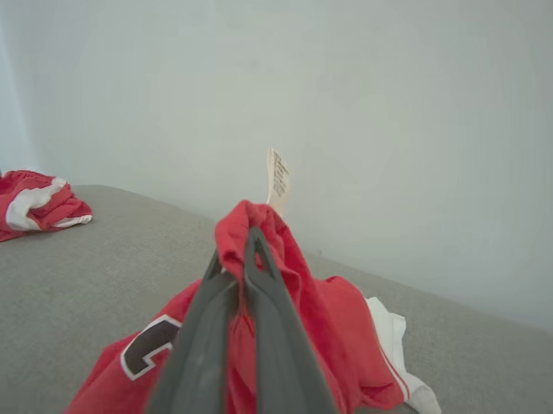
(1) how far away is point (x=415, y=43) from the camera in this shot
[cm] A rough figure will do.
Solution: 44 cm.
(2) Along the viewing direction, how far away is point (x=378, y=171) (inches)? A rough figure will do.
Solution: 20 in.
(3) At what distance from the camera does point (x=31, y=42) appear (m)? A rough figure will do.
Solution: 0.79 m.
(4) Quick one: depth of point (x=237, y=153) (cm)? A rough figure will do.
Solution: 61 cm.
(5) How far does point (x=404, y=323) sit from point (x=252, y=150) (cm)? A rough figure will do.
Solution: 43 cm.
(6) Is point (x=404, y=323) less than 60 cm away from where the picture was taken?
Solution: Yes.
